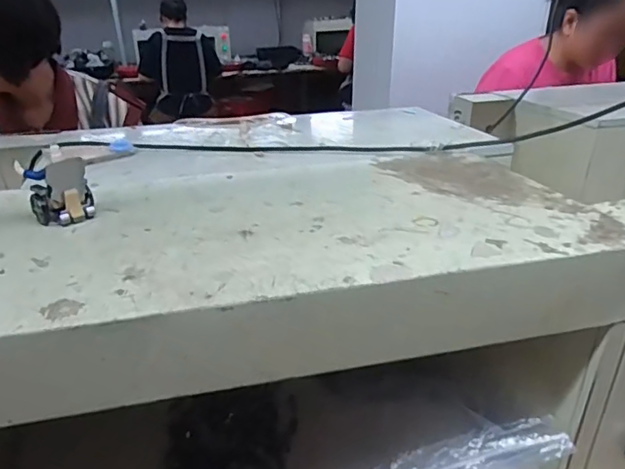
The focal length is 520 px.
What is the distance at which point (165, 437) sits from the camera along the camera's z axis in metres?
0.552

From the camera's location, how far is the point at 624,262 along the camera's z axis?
0.399m

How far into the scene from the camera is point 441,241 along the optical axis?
0.403 meters

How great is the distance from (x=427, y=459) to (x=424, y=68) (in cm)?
186.4

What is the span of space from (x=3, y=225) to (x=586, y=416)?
21.32 inches

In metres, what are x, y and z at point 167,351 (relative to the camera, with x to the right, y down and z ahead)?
(-0.094, 0.076, 0.323)

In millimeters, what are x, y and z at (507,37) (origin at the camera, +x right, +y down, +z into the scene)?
(733, -735, 2071)

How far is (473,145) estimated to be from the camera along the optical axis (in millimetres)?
656

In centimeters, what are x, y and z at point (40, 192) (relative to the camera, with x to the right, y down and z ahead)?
(-23.2, -3.4, 43.4)

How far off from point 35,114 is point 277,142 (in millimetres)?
703

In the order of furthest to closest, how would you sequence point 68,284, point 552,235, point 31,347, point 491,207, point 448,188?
point 448,188 → point 491,207 → point 552,235 → point 68,284 → point 31,347

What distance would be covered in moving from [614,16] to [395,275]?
54.96 inches

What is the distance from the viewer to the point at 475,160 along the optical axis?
610 millimetres

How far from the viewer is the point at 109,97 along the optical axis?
1186 millimetres

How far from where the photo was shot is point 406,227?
1.392 feet

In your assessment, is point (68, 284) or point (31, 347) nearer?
point (31, 347)

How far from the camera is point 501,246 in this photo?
395 millimetres

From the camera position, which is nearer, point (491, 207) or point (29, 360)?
point (29, 360)

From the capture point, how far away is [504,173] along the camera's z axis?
1.824 feet

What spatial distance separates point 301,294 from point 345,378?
0.310 m

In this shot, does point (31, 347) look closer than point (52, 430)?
Yes

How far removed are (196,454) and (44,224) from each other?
26.7 centimetres

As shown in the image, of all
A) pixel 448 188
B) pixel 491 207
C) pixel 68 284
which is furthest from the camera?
pixel 448 188
